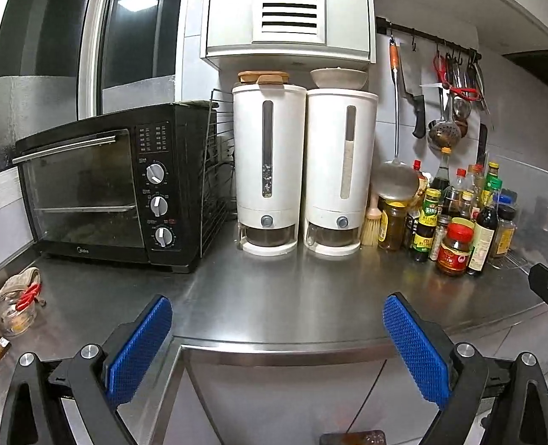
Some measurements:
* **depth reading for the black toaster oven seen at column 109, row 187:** 471 mm
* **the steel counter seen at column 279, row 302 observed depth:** 467 mm
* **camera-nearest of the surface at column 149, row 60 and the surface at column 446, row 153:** the surface at column 446, row 153
